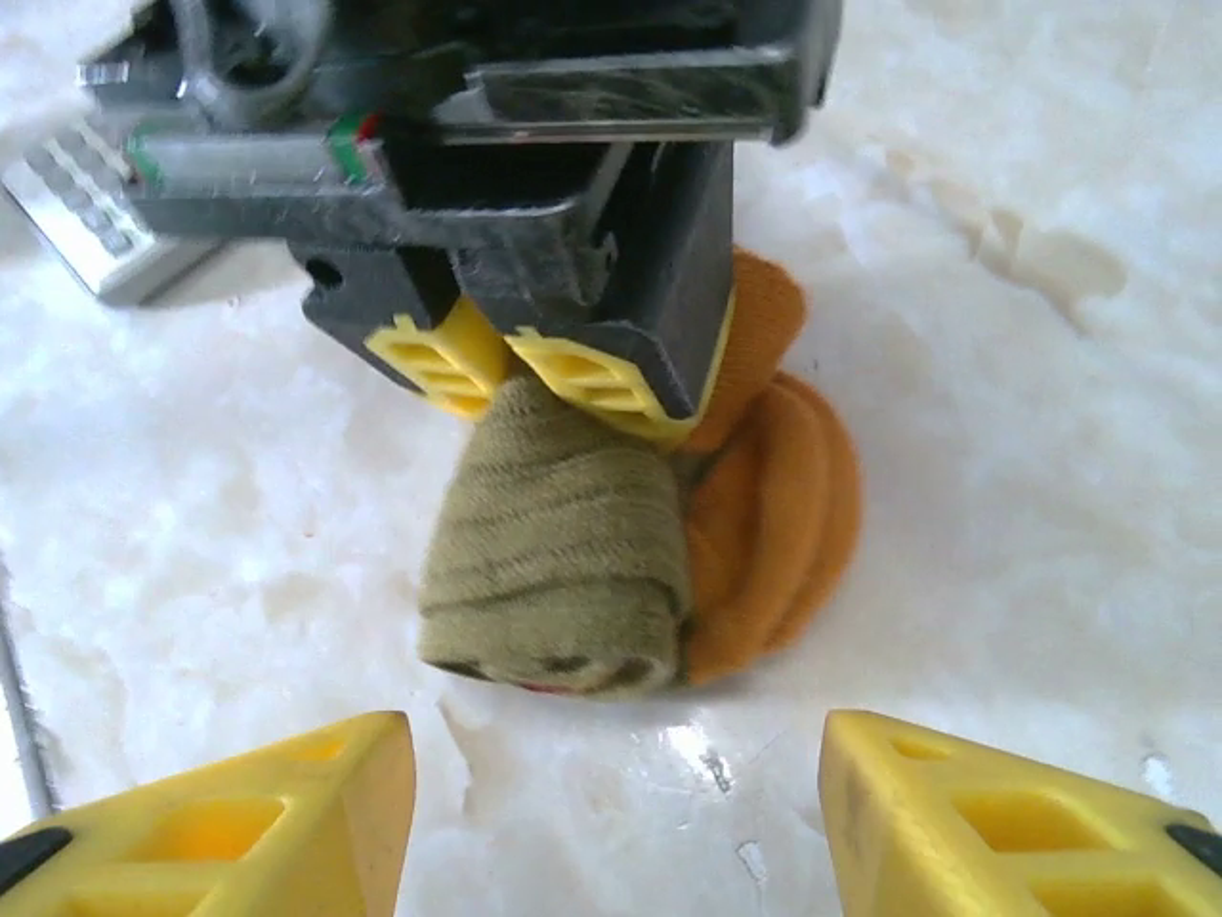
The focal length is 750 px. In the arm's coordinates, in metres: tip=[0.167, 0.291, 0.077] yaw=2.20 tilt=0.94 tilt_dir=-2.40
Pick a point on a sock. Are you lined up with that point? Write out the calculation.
Sock: pixel (558, 587)
Going straight down, the gripper lands at: (663, 793)
Error right in the image ≈ -0.015 m
Error up in the image ≈ 0.031 m
Image right, in the arm's axes = (cos(yaw), sin(yaw)) = (cos(2.20), sin(2.20)) = (-0.589, 0.808)
Image up, in the arm's axes = (-sin(yaw), cos(yaw)) = (-0.808, -0.589)
Move = error right * image right + error up * image up = -0.015 * (-0.589, 0.808) + 0.031 * (-0.808, -0.589) = (-0.016, -0.030) m
New position = tip + move = (0.167, 0.291) + (-0.016, -0.030) = (0.151, 0.261) m
Distance to move = sqrt((-0.016)^2 + (-0.030)^2) = 0.034 m
Lined up (within 0.02 m)? 0.034 >= 0.02, so no
